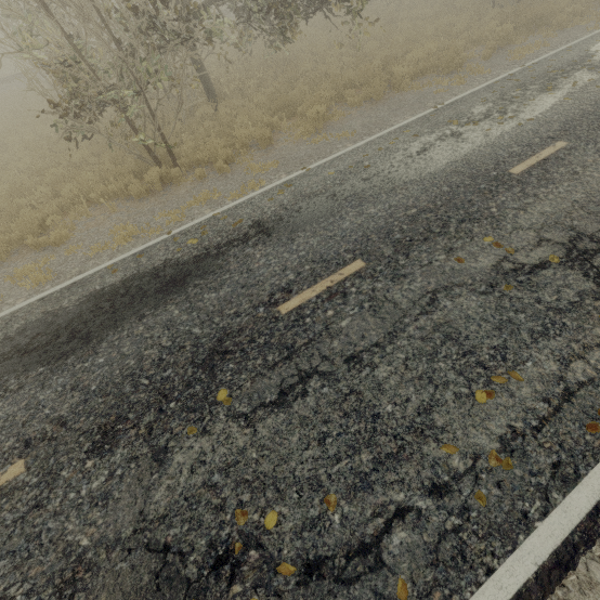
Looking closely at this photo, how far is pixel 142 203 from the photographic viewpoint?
29.3 feet

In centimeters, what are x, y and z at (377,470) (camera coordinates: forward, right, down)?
(329, 75, 165)

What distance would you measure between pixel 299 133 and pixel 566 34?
10532mm

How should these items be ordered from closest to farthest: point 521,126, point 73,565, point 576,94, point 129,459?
1. point 73,565
2. point 129,459
3. point 521,126
4. point 576,94

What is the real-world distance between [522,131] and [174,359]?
8095 mm

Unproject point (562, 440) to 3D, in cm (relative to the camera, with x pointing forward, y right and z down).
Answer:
(318, 251, 134)

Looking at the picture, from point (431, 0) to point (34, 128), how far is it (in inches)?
822

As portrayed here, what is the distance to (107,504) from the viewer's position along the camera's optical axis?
11.7 ft

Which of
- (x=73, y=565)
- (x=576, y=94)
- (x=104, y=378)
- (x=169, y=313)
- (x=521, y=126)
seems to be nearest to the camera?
(x=73, y=565)

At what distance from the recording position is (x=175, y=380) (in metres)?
4.46

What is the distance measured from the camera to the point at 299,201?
7052 millimetres

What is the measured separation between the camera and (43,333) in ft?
18.8

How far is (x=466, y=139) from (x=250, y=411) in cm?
724

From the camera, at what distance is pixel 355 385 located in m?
3.93

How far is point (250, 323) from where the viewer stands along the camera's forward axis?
4899 millimetres

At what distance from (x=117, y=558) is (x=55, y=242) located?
724cm

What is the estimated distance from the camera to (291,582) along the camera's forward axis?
112 inches

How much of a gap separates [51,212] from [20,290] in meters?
3.07

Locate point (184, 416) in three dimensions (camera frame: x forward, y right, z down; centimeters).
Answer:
(408, -134, 137)

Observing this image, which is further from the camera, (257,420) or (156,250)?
(156,250)

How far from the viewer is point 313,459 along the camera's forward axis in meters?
3.47

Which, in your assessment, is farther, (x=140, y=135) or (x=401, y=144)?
(x=140, y=135)

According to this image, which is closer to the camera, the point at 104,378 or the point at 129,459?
the point at 129,459
